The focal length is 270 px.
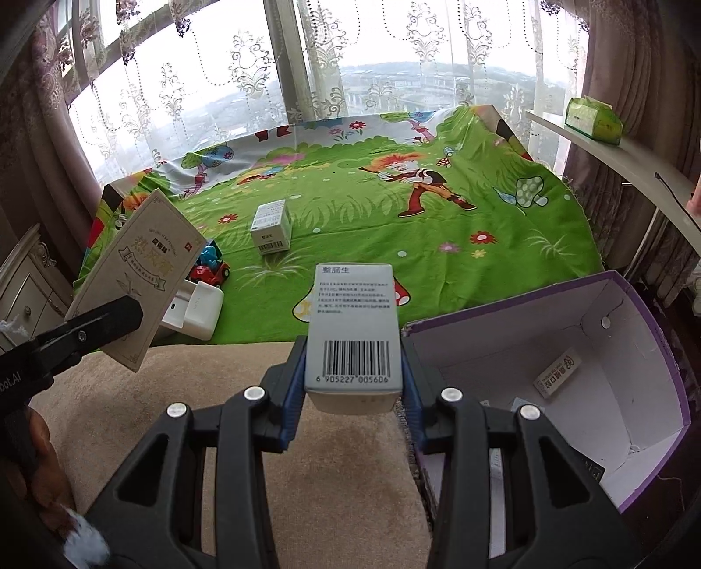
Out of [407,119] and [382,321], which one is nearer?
[382,321]

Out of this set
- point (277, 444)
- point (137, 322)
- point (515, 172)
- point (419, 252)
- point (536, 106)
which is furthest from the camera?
point (536, 106)

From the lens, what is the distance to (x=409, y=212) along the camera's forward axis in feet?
1.191

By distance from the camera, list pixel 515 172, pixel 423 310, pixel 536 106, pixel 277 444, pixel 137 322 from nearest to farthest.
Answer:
pixel 277 444, pixel 137 322, pixel 423 310, pixel 515 172, pixel 536 106

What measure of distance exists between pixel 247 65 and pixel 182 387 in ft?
2.505

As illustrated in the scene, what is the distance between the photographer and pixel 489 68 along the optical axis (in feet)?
1.691

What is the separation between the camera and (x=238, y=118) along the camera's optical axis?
62.7cm

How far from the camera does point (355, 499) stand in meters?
0.095

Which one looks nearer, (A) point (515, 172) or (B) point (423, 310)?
(B) point (423, 310)

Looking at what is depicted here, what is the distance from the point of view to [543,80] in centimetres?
48.0

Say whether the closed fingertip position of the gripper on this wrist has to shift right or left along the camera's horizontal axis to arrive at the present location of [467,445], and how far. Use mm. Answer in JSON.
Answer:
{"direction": "right", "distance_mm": 28}

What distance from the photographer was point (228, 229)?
1.307ft

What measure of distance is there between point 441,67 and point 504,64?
190 mm

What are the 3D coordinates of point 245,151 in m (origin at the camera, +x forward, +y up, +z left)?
(0.647, 0.332, 0.302)

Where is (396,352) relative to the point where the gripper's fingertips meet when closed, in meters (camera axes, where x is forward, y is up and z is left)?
(-0.026, 0.004, -0.015)

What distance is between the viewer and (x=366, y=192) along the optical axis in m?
0.423

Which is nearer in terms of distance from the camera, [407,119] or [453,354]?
[453,354]

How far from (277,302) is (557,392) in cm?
35.1

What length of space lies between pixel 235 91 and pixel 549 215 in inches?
30.74

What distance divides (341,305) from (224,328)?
194 millimetres

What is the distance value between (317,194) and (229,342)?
0.287 metres

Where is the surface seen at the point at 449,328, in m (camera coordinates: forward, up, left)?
(0.235, -0.052, -0.087)

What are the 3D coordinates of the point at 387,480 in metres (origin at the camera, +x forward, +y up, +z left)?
(0.111, -0.111, -0.018)

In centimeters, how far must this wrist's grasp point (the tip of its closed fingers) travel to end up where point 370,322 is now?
2.3

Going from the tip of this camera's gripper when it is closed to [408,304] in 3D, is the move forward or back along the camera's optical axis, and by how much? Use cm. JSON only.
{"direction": "forward", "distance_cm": 12.1}

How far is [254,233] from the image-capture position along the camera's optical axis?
0.308 metres

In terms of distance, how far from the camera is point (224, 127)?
633 millimetres
